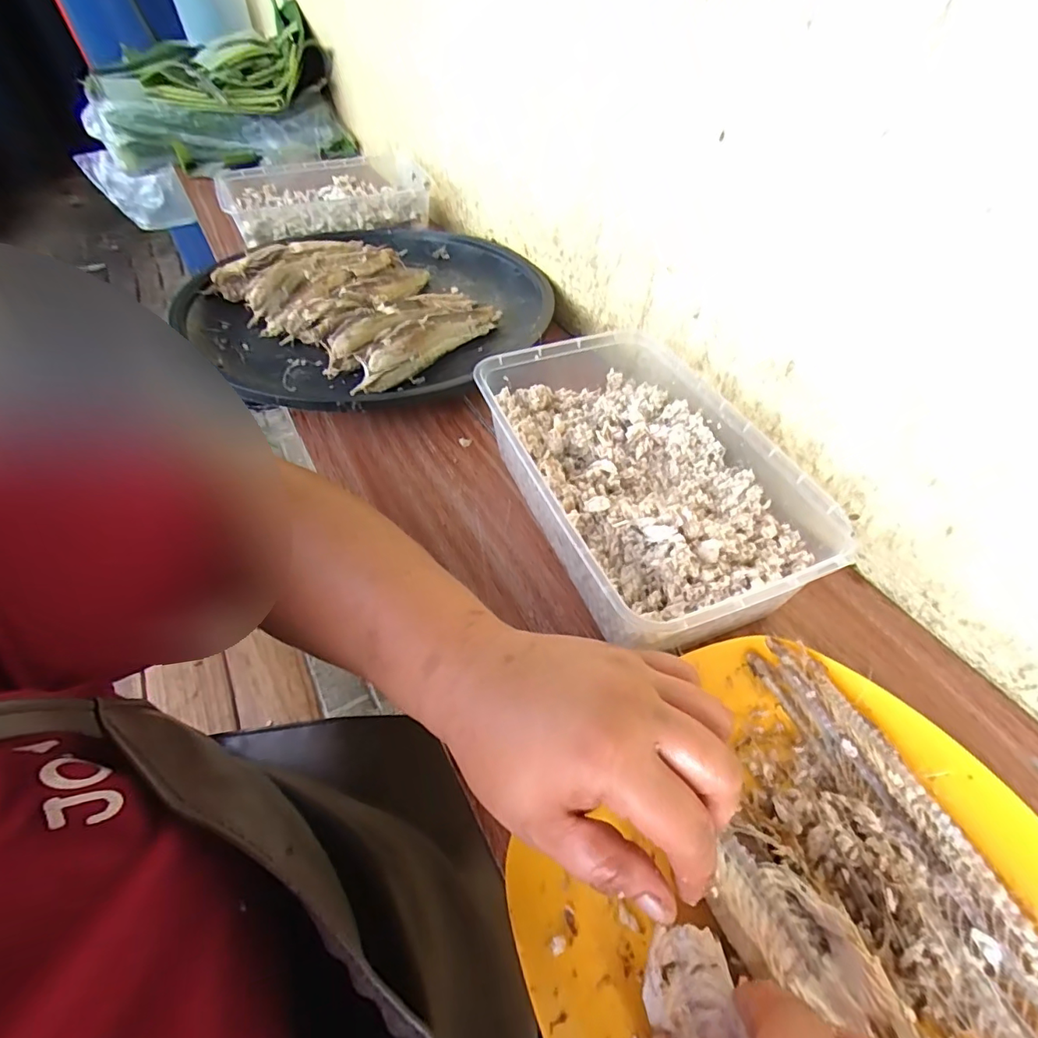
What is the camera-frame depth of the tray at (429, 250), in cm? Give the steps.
Edges: (177, 331), (550, 281)
Physical size across the view ≈ 40.3 cm
Apparent size = √((550 − 177)² + (331 − 281)²) = 376 px
Focal length ≈ 530 px
Distance from the camera = focal length × physical size ÷ apparent size = 530 × 40.3 ÷ 376 = 56.8 cm
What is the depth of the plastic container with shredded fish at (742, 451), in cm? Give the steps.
Edges: (573, 338), (743, 628)
Physical size across the view ≈ 23.9 cm
Apparent size = √((743 − 573)² + (628 − 338)²) = 336 px
Distance from the camera = focal length × physical size ÷ apparent size = 530 × 23.9 ÷ 336 = 37.7 cm
